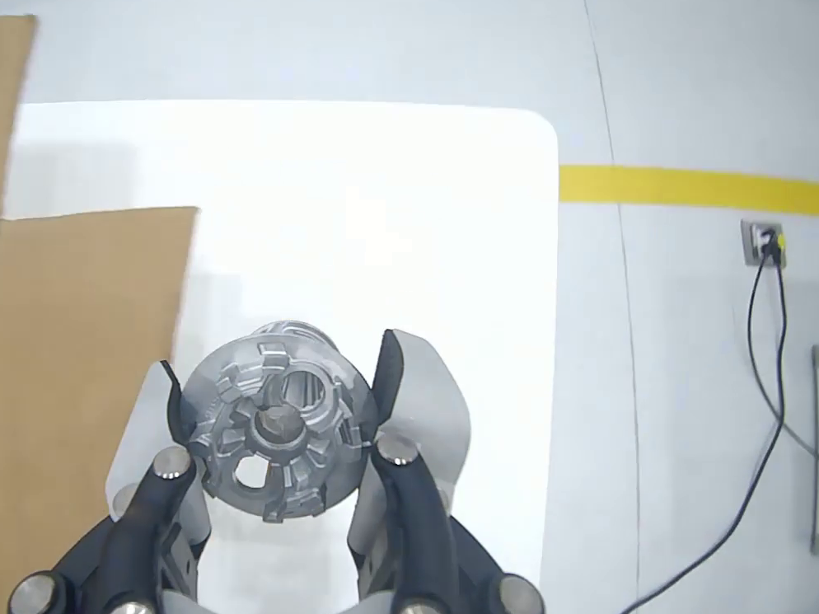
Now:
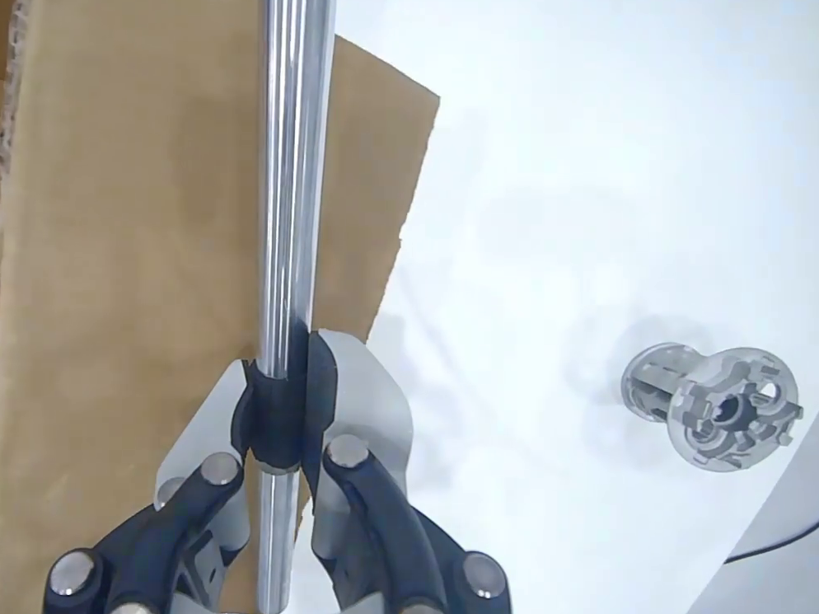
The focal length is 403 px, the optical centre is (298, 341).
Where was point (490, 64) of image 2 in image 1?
[274, 235]
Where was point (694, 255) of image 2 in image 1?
[423, 315]
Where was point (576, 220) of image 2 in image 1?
[346, 311]
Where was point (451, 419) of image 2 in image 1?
hidden
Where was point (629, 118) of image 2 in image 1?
[359, 247]
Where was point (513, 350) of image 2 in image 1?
hidden
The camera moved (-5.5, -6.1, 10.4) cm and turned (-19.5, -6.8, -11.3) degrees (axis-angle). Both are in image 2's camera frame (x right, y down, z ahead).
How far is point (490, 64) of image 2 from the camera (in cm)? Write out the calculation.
Same point in image 1: (274, 235)
Lens distortion: too large to triangulate
Depth ~ 20.7 cm
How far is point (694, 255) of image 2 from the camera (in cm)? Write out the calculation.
Same point in image 1: (423, 315)
Lens distortion: too large to triangulate
Depth ~ 20.3 cm
